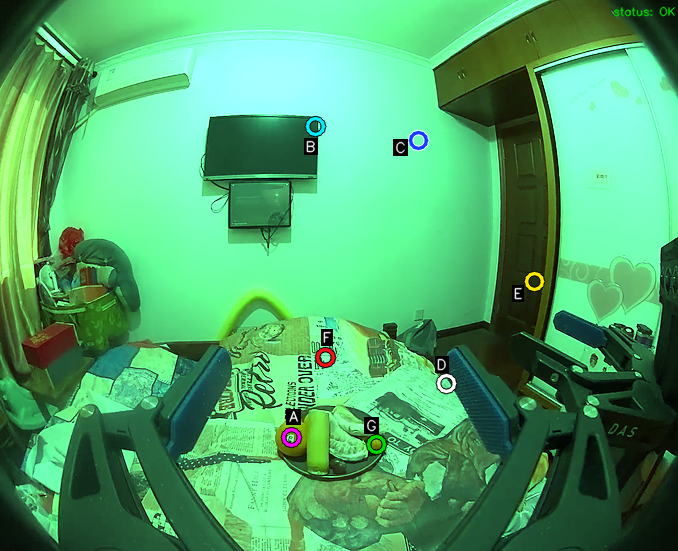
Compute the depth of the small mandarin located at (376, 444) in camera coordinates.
365 millimetres.
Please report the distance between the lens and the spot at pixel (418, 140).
1795 millimetres.
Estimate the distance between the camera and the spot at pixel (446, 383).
601 millimetres.
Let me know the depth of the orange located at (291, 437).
354 millimetres.
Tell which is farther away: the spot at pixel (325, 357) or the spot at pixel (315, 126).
The spot at pixel (315, 126).
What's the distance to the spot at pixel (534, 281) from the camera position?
1726 millimetres.
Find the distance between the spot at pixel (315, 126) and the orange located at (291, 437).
1669 millimetres.
